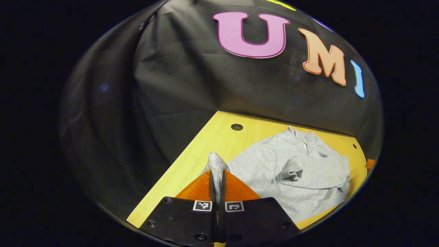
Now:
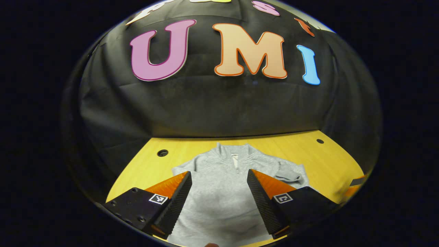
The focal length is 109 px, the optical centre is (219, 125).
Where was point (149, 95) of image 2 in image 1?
[237, 68]
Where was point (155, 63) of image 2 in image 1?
[251, 42]
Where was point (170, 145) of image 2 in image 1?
[243, 120]
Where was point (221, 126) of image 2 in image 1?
[292, 113]
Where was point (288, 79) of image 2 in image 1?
[346, 87]
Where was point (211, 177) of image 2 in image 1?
[292, 154]
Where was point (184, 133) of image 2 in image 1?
[258, 112]
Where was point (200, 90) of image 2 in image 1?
[287, 77]
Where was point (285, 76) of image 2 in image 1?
[345, 84]
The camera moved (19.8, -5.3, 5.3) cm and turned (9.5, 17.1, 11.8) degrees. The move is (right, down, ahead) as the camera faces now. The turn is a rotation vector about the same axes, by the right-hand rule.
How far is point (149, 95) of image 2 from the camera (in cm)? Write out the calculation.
In image 1: (237, 68)
Lens distortion: too large to triangulate
Depth by eye ≈ 38.3 cm
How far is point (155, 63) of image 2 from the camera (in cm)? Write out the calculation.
In image 1: (251, 42)
Lens distortion: too large to triangulate
Depth by eye ≈ 31.4 cm
